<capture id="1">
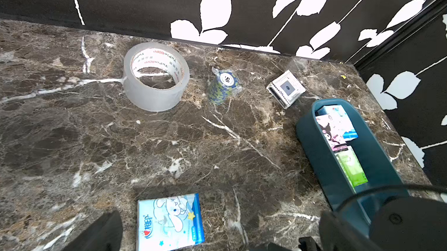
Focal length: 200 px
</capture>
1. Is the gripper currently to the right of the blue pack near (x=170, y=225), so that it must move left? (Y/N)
Y
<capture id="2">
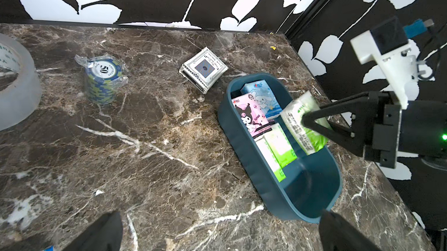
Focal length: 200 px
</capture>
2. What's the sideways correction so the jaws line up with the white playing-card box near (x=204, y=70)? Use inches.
Left 1.6 inches
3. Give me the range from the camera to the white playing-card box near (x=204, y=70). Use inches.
15.5 inches
